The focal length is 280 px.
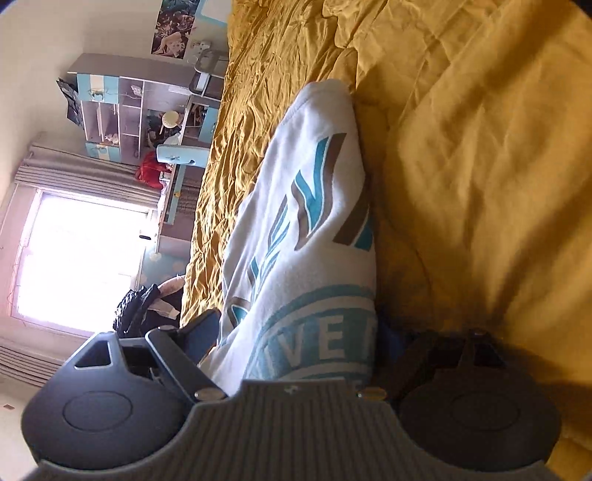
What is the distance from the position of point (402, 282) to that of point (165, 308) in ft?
6.758

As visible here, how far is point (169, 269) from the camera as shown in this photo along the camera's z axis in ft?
7.908

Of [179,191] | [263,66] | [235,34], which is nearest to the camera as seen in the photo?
[263,66]

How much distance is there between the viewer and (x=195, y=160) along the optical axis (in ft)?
4.356

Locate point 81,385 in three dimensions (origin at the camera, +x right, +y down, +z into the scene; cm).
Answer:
(-5.3, 3.4, 4.8)

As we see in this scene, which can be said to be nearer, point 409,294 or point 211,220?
point 409,294

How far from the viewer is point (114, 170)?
229.1 centimetres

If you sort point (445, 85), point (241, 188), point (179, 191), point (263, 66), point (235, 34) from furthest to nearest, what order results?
point (179, 191) → point (235, 34) → point (263, 66) → point (241, 188) → point (445, 85)

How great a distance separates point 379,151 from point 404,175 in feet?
0.115

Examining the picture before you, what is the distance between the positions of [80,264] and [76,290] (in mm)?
261

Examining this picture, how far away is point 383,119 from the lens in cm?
16.1

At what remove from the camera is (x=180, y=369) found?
66 mm

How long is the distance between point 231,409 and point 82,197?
300.0cm

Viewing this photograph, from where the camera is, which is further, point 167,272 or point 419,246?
point 167,272

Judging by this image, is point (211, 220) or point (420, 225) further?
point (211, 220)

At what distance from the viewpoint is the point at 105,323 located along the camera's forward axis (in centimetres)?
210.1

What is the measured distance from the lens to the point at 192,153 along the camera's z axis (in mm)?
1253

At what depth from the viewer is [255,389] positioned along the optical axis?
0.056 meters

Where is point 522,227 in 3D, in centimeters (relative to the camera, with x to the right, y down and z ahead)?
(7.5, -0.7, 6.7)

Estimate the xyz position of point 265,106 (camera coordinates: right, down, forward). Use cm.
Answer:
(-4.8, -25.3, 44.3)

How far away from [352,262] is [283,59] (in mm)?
443

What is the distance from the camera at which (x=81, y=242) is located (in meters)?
2.159

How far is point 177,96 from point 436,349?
2.315 meters
